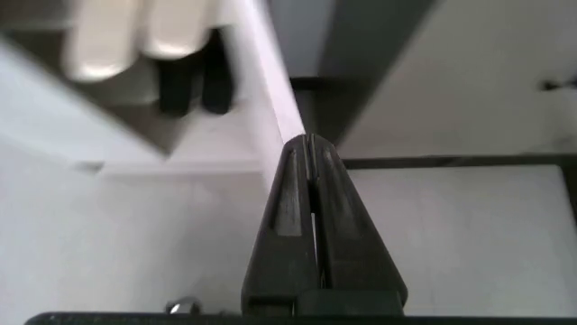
I want to know how far the surface at (x=415, y=281) is from the camera. I need it in inches.
36.8 inches
I need to know which of the surface at (x=141, y=124) and the surface at (x=466, y=296) is farther from the camera.
the surface at (x=466, y=296)
How far into the scene is the surface at (x=21, y=246), counting from the camera, in inches?
37.7 inches
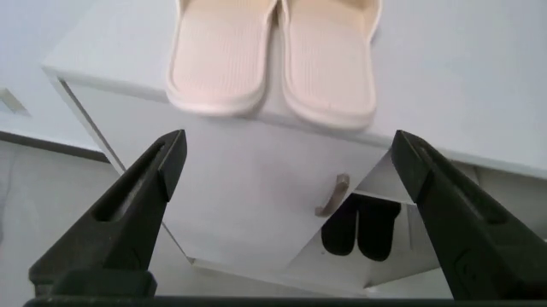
I want to know how far the surface at (x=390, y=227) is from the camera. I need it in inches.
25.8 inches
I need to know which of the surface at (x=61, y=116) and the surface at (x=355, y=278) is farther from the camera.
the surface at (x=355, y=278)
How far into the scene is the surface at (x=357, y=214), counting from the camera, in inches?
26.6 inches
